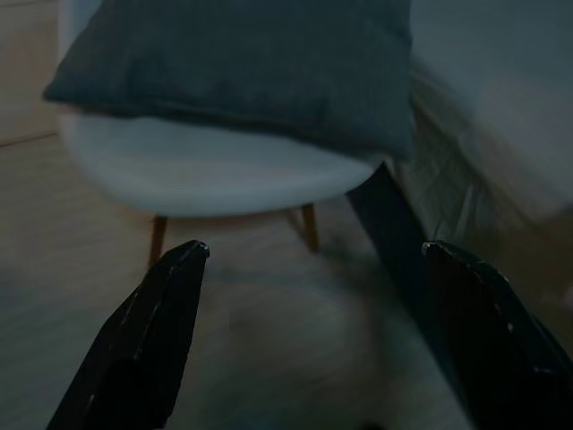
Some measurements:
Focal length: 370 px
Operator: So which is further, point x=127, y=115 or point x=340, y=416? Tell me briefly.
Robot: Seen from the camera, of point x=127, y=115 and point x=340, y=416 the further one is point x=340, y=416.
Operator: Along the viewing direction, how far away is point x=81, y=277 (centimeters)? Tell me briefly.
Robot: Point x=81, y=277 sits 80.6 cm from the camera.
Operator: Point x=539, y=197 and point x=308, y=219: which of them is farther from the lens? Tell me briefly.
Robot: In this photo, of point x=539, y=197 and point x=308, y=219, the more distant one is point x=308, y=219.
